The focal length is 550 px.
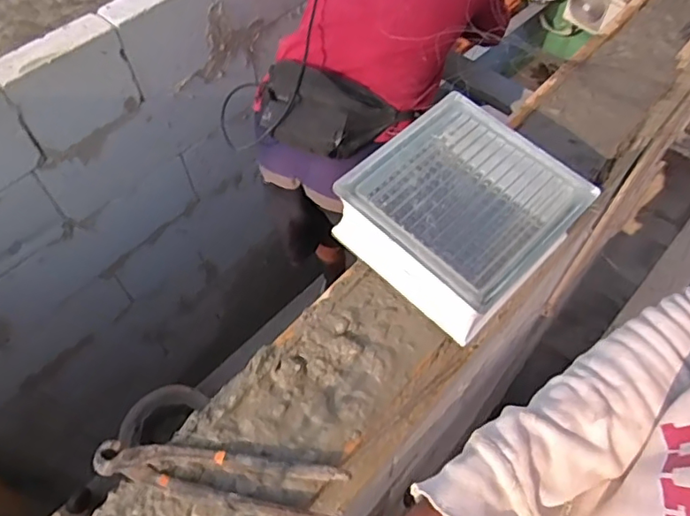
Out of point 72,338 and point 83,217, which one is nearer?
point 83,217

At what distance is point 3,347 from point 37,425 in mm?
397

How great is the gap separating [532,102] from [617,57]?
0.578ft

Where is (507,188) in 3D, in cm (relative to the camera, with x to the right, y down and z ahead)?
(17.5, -7.5, 59.5)

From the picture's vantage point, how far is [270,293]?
6.981ft

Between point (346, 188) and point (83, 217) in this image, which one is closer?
point (346, 188)

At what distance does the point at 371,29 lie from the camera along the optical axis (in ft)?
3.354

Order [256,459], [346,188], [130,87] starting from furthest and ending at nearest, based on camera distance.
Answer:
[130,87] > [346,188] > [256,459]

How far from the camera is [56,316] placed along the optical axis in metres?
1.498

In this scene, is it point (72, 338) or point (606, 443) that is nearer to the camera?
point (606, 443)

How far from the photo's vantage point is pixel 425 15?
3.356ft

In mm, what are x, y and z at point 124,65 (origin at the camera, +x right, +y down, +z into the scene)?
(-471, -411, 1177)

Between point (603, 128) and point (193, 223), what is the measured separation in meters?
1.294

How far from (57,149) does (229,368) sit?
2.748 feet

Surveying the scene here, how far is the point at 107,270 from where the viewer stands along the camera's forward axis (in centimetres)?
153.9

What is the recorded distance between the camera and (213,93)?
1413 mm

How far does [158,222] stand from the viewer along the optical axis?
1.591 metres

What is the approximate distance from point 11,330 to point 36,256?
22.7 cm

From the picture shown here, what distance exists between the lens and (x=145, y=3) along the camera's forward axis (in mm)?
1123

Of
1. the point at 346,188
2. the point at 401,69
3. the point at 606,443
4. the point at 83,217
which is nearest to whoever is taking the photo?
the point at 606,443

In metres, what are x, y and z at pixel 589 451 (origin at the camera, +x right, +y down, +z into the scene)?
(0.158, 0.126, 0.357)

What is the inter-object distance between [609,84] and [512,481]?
2.104ft

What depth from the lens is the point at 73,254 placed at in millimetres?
1408
